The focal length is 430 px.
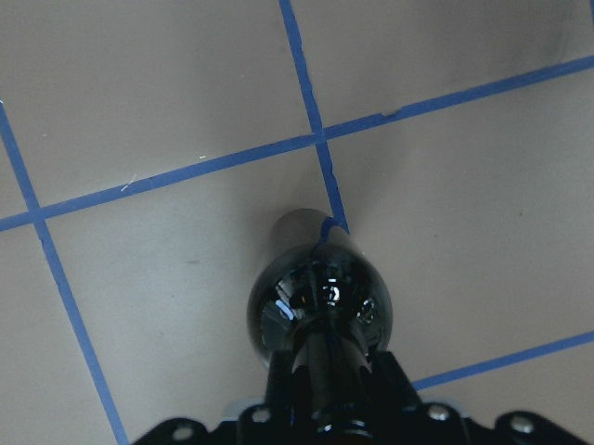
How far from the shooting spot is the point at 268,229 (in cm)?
36.1

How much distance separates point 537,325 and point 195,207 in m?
0.321

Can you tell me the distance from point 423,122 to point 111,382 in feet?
1.145

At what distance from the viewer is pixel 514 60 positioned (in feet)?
1.137

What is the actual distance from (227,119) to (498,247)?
10.01 inches

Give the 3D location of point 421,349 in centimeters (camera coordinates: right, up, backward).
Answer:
(10.8, -11.5, -38.5)

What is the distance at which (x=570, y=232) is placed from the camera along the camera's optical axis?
0.373 meters

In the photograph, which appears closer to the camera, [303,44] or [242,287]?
[303,44]

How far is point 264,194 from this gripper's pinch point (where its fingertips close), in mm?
216

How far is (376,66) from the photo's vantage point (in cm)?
34.3

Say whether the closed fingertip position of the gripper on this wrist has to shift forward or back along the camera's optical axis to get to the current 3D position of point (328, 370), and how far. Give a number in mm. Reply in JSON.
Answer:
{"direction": "back", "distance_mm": 18}

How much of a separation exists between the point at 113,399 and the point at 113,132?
23.3 cm

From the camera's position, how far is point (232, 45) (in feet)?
1.100

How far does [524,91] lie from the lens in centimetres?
35.1

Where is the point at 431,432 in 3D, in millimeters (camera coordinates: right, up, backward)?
(32, -52, -105)

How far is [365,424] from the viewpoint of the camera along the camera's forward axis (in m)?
0.117

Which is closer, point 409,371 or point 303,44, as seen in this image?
point 303,44

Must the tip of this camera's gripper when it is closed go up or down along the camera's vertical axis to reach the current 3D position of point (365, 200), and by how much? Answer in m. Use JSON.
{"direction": "up", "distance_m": 0.076}

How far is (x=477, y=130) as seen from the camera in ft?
1.164

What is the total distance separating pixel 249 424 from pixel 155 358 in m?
0.297

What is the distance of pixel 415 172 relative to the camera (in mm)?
358

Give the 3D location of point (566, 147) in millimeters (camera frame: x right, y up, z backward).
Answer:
(223, 62, -360)

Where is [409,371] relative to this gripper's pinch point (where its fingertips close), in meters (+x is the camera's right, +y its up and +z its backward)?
(0.086, -0.077, -0.228)

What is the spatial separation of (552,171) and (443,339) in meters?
0.173

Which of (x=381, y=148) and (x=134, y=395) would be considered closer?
(x=381, y=148)
